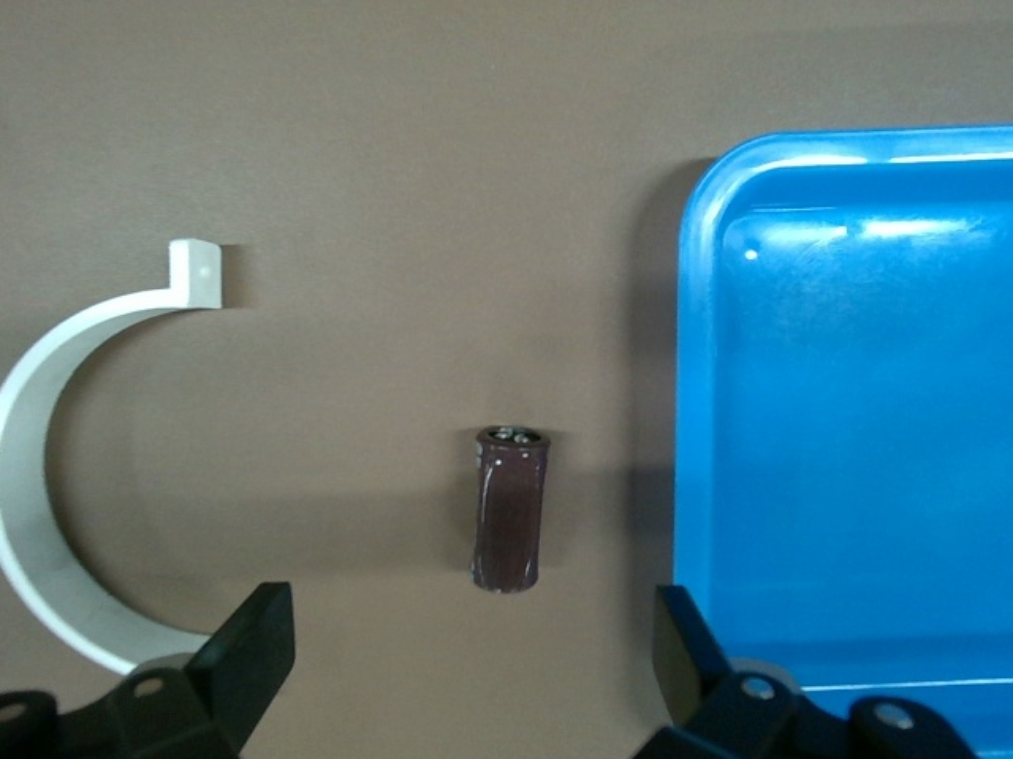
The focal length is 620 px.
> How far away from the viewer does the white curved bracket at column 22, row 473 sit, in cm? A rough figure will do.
25 cm
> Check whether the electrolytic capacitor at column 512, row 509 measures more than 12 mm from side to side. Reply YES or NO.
YES
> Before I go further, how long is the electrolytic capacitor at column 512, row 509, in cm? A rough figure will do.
7 cm
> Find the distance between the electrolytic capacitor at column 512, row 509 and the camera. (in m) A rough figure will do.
0.24 m
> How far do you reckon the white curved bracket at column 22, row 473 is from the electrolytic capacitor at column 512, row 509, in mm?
199 mm
